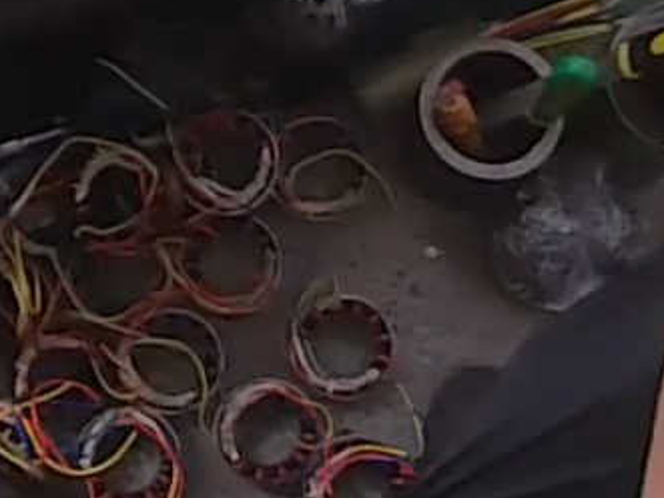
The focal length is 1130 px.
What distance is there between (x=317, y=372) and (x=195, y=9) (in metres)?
0.328

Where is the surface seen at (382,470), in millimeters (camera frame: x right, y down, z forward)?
(44, 195, 991)

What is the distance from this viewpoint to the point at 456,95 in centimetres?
86.2

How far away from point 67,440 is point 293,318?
223 millimetres

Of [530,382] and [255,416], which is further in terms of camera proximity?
[255,416]

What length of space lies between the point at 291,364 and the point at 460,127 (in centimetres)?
25.0

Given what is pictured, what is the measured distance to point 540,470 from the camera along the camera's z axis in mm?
557

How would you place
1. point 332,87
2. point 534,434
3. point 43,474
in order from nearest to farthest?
point 534,434 → point 43,474 → point 332,87

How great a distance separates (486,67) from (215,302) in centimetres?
29.8

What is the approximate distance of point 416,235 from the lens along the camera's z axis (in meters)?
1.020

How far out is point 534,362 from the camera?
61.8 cm

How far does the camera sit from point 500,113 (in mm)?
905

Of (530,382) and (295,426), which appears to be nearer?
(530,382)

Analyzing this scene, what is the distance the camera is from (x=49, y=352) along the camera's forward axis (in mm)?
919

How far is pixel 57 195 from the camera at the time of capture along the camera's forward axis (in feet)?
3.100

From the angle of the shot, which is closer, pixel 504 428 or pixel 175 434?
pixel 504 428

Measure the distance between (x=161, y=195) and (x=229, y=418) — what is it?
0.201m

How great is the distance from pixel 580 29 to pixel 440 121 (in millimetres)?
249

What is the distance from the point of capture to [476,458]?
0.576 metres

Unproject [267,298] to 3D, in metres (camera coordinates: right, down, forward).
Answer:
(-0.055, 0.042, 0.962)

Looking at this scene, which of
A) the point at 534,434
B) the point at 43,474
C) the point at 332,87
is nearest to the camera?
the point at 534,434

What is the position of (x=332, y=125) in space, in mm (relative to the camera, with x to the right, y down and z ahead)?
(0, -107, 982)

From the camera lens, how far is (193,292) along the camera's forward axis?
96.1 cm
